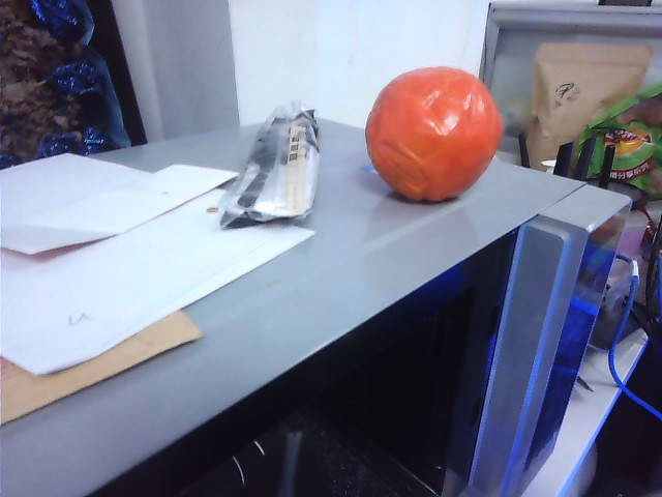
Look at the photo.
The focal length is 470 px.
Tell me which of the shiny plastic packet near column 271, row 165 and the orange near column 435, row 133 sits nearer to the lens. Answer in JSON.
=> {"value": "orange"}
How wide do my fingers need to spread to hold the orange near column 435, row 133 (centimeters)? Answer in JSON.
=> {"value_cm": 7.3}
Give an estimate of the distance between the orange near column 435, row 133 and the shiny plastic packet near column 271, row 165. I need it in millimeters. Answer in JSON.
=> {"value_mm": 111}
